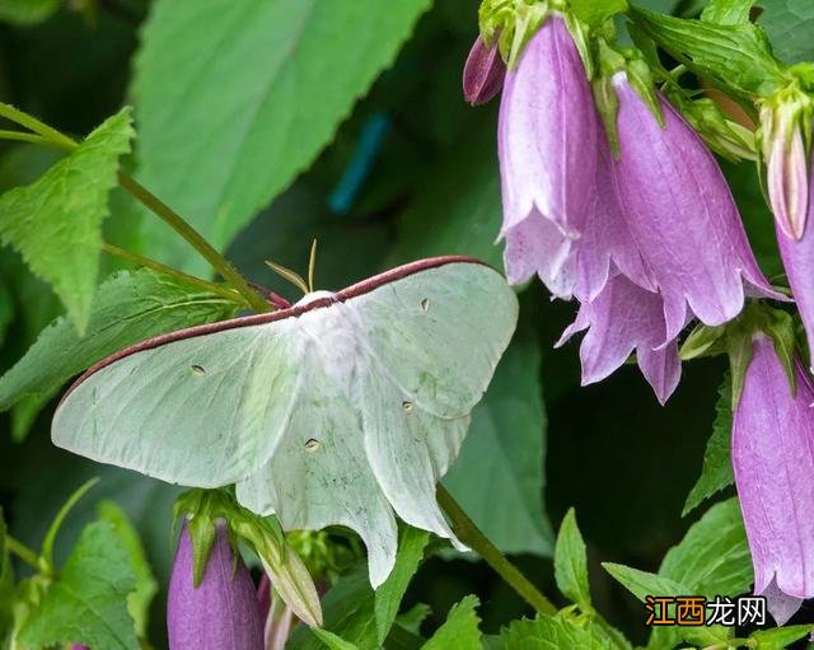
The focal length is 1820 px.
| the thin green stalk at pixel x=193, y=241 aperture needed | 0.1 inches. |
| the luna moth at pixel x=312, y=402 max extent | 3.6 inches. |
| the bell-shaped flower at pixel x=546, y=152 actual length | 2.1 inches. |
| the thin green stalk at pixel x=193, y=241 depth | 15.5 inches. |
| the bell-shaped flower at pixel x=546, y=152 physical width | 0.8 inches. |
